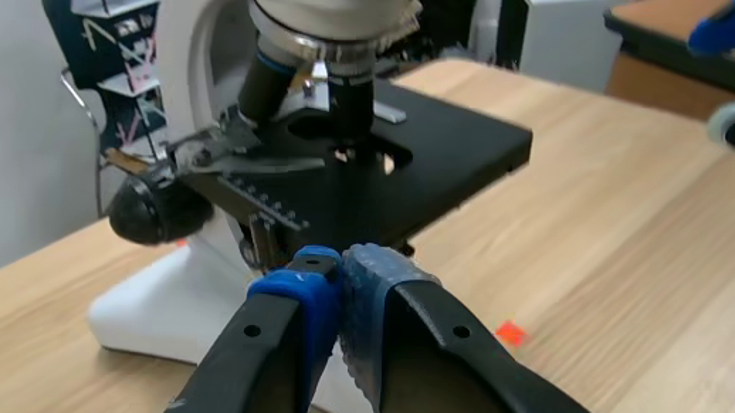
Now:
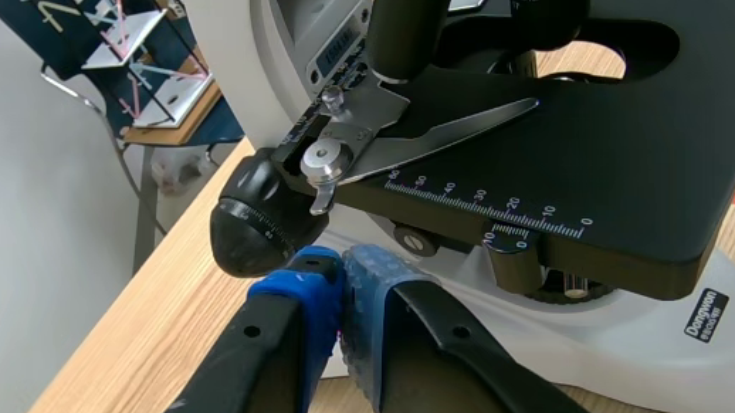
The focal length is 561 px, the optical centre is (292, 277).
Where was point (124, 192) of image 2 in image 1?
[87, 204]
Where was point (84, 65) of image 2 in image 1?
[100, 84]
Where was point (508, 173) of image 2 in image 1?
[283, 193]
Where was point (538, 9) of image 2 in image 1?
[338, 113]
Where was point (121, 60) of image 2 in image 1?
[132, 92]
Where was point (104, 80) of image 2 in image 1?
[112, 102]
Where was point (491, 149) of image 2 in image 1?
[283, 179]
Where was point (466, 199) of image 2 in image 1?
[254, 198]
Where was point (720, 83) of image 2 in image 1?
[412, 186]
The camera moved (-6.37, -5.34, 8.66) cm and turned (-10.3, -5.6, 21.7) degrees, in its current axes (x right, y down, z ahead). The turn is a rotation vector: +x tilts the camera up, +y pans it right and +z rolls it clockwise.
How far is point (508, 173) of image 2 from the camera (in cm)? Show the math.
Same point in image 1: (283, 193)
Lens distortion: small
Corrected for the turn = (283, 193) rotated by (10.3, 5.6, -21.7) degrees = (286, 88)
Shift in x = 286 − 508 = -222 px
Pixels from centre = 286 − 292 = -6 px
Depth = (focal length × move right − pixels from centre × move ahead) ÷ shift = (561 × (-6.37) − (-6) × 8.66) ÷ (-222) = (-3573.57 − (-51.96)) ÷ (-222) = -3521.61 ÷ (-222) = 15.9 cm
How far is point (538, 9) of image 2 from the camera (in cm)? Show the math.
Same point in image 1: (338, 113)
Lens distortion: small
Corrected for the turn = (338, 113) rotated by (10.3, 5.6, -21.7) degrees = (309, -20)
Shift in x = 309 − 538 = -229 px
Pixels from centre = 309 − 292 = 17 px
Depth = (focal length × move right − pixels from centre × move ahead) ÷ shift = (561 × (-6.37) − 17 × 8.66) ÷ (-229) = (-3573.57 − 147.22) ÷ (-229) = -3720.79 ÷ (-229) = 16.2 cm
